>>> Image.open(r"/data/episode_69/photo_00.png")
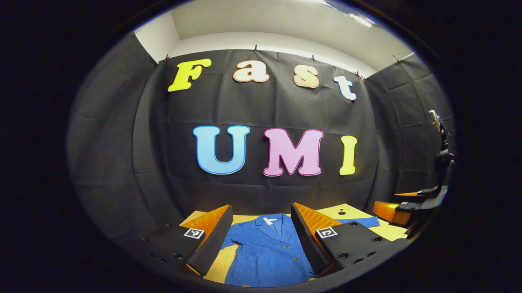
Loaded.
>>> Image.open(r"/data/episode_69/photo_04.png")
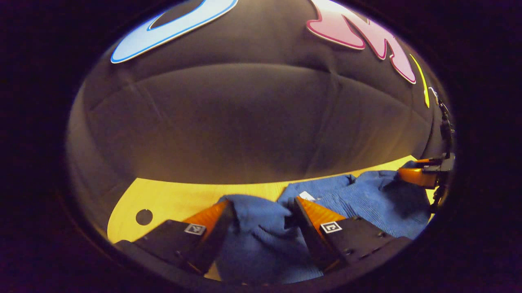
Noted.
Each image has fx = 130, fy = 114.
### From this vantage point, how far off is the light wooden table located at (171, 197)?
229 millimetres

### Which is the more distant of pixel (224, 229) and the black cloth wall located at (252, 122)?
the black cloth wall located at (252, 122)

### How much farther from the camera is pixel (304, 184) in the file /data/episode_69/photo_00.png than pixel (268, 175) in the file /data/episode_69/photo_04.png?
469 millimetres

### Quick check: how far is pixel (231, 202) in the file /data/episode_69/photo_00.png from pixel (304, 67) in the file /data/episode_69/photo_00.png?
1146 millimetres

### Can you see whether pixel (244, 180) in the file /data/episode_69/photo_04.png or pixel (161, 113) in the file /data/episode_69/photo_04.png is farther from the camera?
pixel (244, 180) in the file /data/episode_69/photo_04.png

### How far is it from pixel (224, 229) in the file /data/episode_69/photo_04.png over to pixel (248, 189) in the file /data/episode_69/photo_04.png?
157 millimetres

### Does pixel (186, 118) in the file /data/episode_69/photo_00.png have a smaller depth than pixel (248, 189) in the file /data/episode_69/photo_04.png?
no

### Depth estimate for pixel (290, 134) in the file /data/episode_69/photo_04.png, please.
195 millimetres

